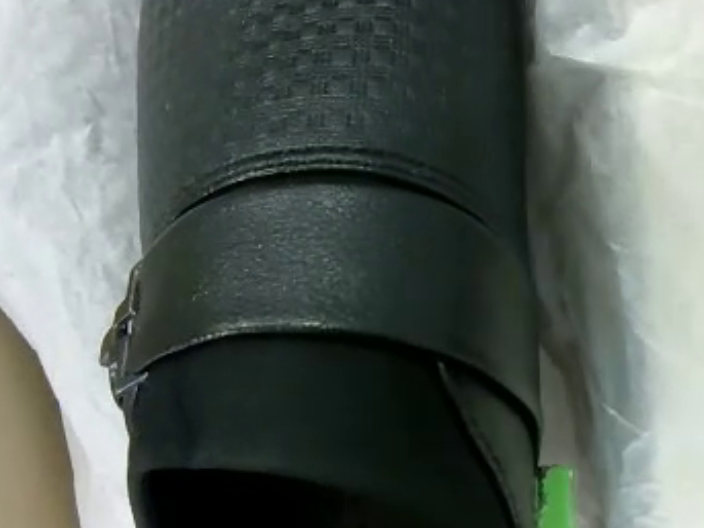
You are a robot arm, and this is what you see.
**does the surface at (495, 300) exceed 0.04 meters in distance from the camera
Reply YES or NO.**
YES

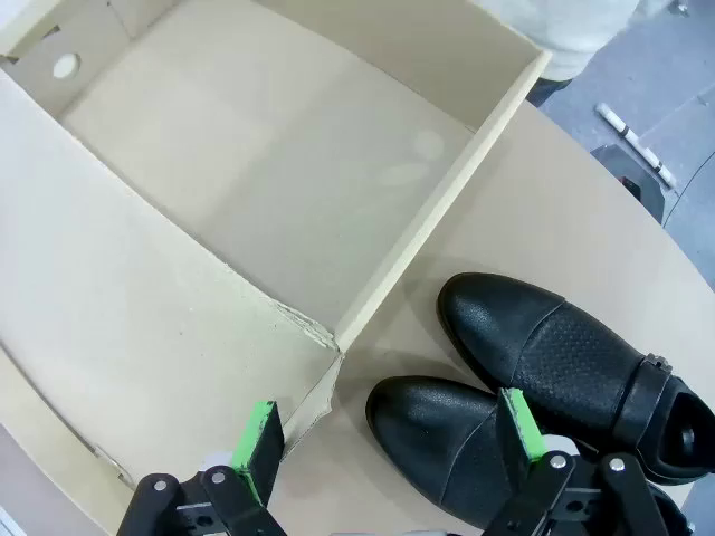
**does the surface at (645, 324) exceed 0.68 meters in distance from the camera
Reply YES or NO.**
NO

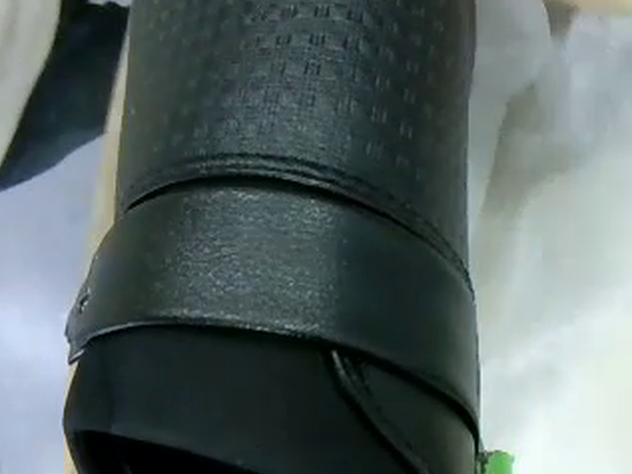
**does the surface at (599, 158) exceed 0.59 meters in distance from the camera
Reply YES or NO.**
NO

